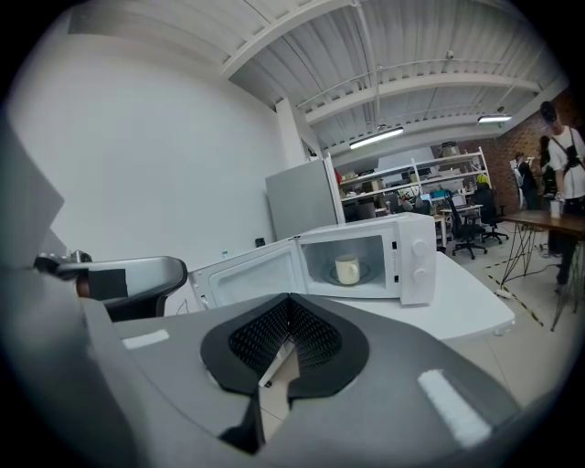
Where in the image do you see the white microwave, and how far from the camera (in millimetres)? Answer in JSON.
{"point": [413, 257], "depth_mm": 270}
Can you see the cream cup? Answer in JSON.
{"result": true}
